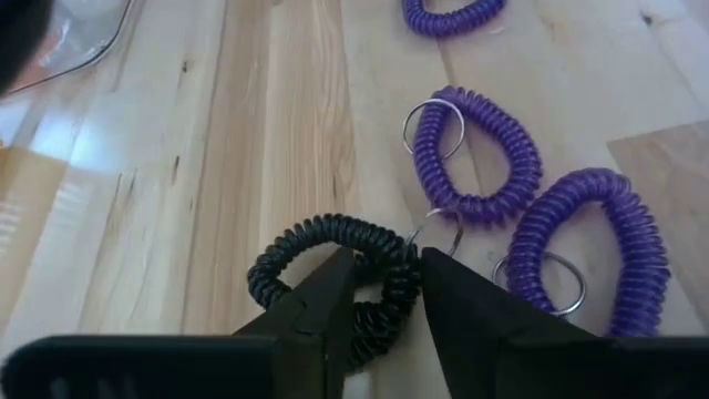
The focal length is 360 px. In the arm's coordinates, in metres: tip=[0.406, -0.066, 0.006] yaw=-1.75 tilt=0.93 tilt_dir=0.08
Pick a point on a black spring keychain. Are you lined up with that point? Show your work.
Black spring keychain: at (332, 229)
Going straight down, the gripper lands at: (390, 265)
Gap right in the picture ~ -0.017 m
Gap up in the picture ~ 0.013 m
Picture right, in the arm's axes = (cos(yaw), sin(yaw)) = (cos(-1.75), sin(-1.75)) = (-0.178, -0.984)
Picture up, in the arm's axes = (-sin(yaw), cos(yaw)) = (0.984, -0.178)
Move = gap right * picture right + gap up * picture up = -0.017 * (-0.178, -0.984) + 0.013 * (0.984, -0.178) = (0.016, 0.014) m
New position = tip + move = (0.406, -0.066) + (0.016, 0.014) = (0.422, -0.052) m
Length of the move = sqrt(0.016**2 + 0.014**2) = 0.021 m
Lined up (within 0.02 m)? 0.021 >= 0.02, so no
